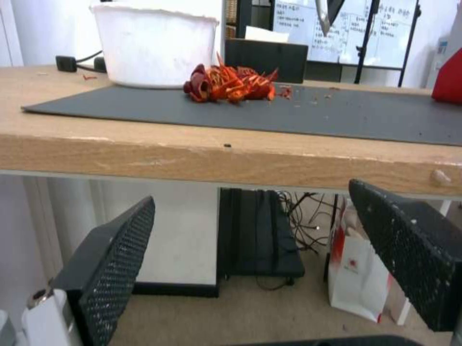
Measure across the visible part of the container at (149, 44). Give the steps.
Actual span ≈ 17.9 cm
Edge pixels: (101, 45), (213, 44)
Span in pixels = √((213 − 101)² + (45 − 44)²) = 112 px
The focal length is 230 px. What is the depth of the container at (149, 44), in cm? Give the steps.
Distance = focal length × actual span ÷ span in pixels = 230 × 17.9 ÷ 112 = 36.8 cm
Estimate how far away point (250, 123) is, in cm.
23.9
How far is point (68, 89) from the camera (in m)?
0.35
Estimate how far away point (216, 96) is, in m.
0.31
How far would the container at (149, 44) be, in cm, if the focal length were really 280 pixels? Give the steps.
Distance = focal length × actual span ÷ span in pixels = 280 × 17.9 ÷ 112 = 44.8 cm
